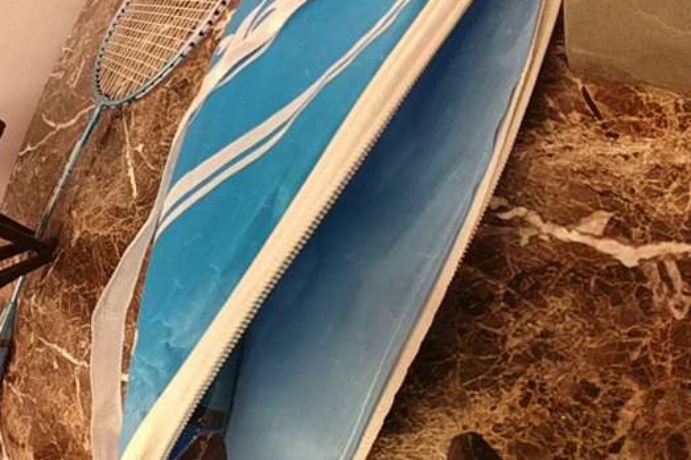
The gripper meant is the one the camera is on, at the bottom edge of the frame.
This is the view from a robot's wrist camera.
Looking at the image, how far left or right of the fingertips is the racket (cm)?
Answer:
Left by 14.3 cm
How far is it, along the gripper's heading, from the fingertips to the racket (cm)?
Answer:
~34.9 cm
